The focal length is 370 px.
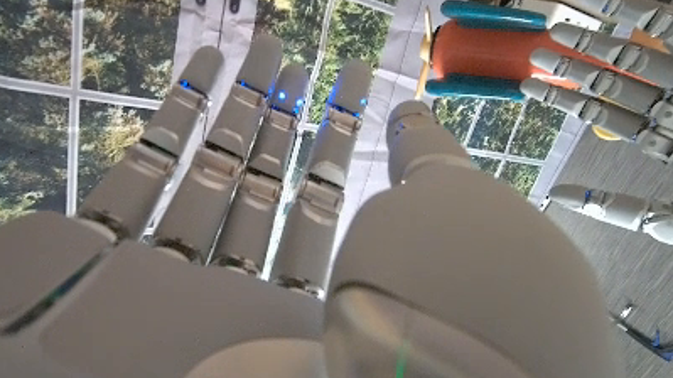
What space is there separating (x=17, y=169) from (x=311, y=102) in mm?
429

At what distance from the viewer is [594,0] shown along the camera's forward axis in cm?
31.7

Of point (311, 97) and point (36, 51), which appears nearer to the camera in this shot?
point (36, 51)

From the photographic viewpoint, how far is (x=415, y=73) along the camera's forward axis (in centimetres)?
69.0

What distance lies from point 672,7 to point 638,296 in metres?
1.874

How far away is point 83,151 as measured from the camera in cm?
47.7

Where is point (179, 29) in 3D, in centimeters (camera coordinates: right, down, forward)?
(-20.9, -19.5, 46.7)

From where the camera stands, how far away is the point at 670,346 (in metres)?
1.697

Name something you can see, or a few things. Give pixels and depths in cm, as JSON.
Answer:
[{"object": "plane", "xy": [493, 36], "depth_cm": 45.5}]

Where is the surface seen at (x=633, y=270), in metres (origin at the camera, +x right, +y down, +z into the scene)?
(1.239, 0.317, 1.783)

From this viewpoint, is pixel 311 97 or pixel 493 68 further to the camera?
pixel 311 97

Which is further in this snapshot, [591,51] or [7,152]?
[7,152]

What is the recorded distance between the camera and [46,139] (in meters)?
0.449

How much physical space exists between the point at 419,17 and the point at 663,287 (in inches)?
66.38

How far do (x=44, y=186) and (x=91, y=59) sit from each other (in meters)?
0.181

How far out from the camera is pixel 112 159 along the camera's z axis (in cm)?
50.1

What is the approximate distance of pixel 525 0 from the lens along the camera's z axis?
0.698 metres

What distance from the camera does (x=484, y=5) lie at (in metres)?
0.392
